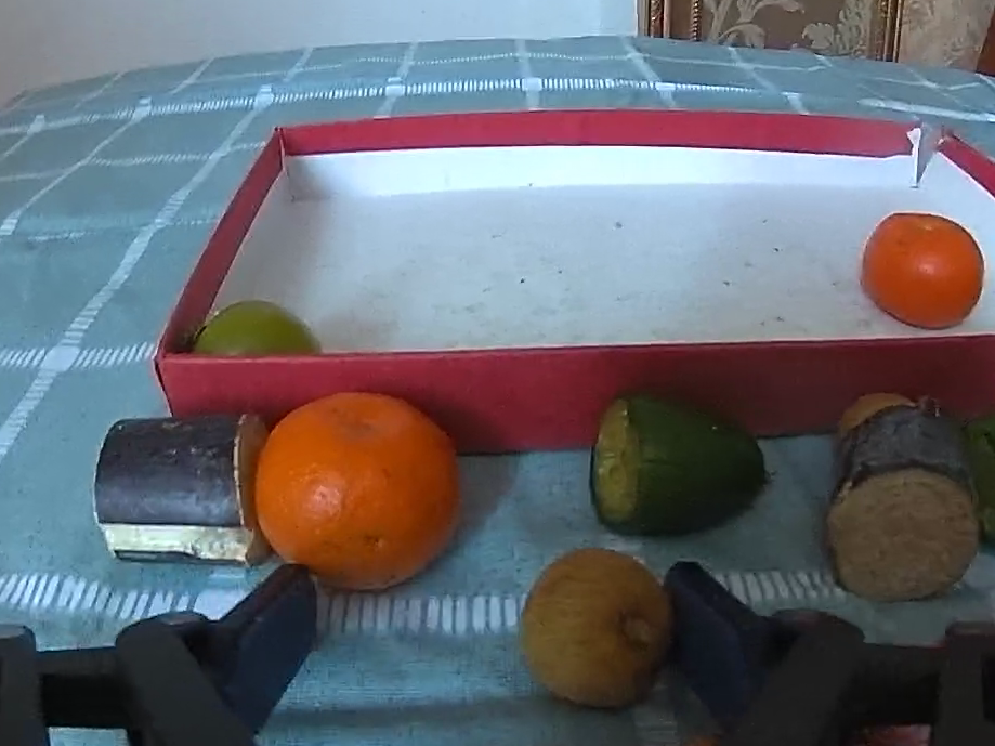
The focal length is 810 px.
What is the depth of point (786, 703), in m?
0.08
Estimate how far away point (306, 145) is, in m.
0.33
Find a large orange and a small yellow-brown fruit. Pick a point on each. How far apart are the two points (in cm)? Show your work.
Large orange: pixel (358, 476), depth ≈ 15.2 cm
Small yellow-brown fruit: pixel (593, 633), depth ≈ 13.1 cm
Gap across the image ≈ 4.9 cm
Depth gap = 15.2 - 13.1 = 2.1 cm
Total distance = √(gap across the image² + depth gap²) = √(4.9² + 2.1²) = 5.3 cm
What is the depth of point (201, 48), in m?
0.78
